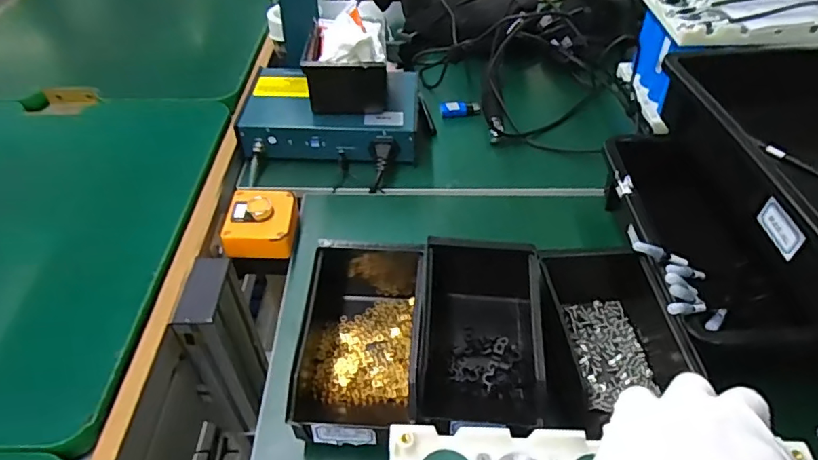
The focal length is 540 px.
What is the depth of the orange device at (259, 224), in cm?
61.4
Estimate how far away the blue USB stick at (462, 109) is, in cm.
81.5
